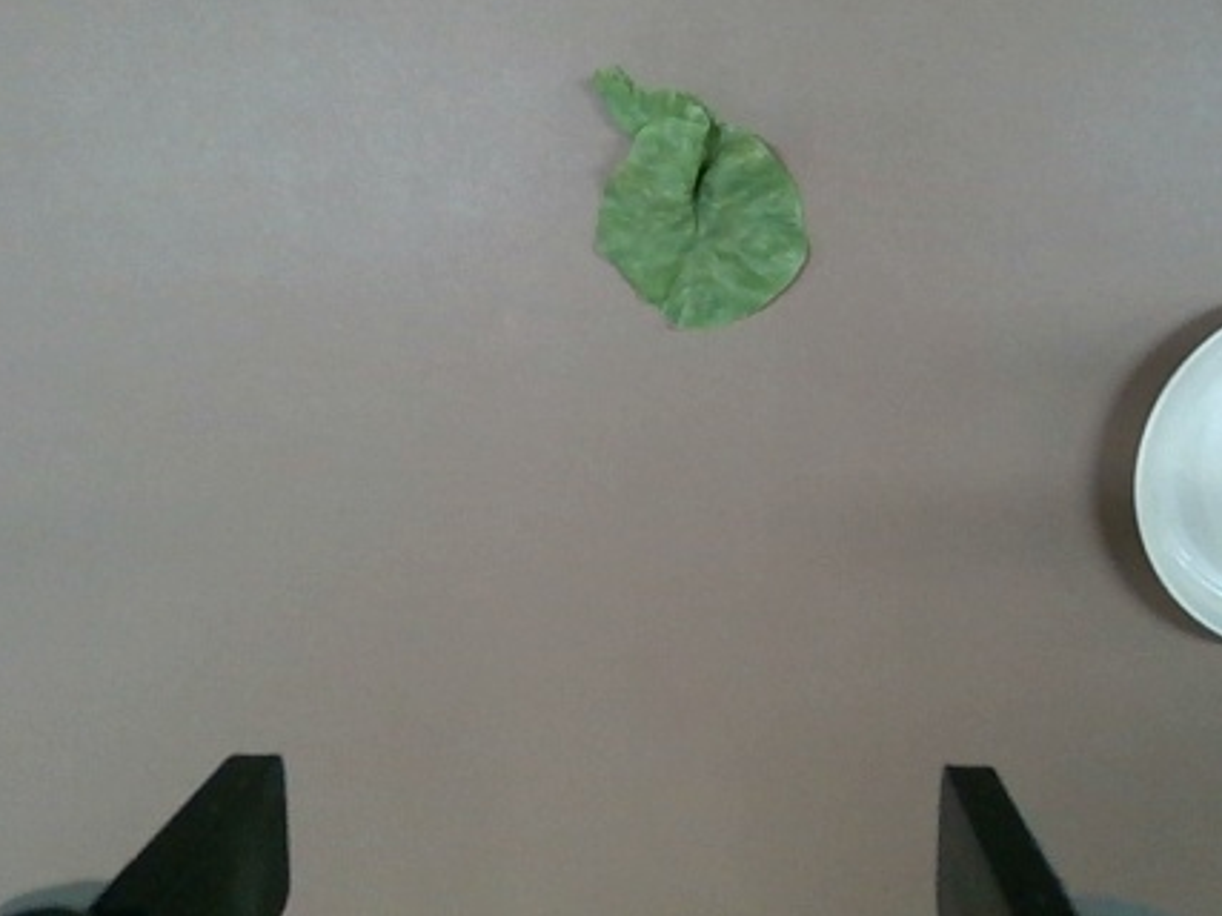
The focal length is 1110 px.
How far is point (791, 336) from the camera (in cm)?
60.5
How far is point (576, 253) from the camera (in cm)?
60.3
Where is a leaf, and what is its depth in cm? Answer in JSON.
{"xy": [705, 233], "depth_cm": 59.7}
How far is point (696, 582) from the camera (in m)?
0.629
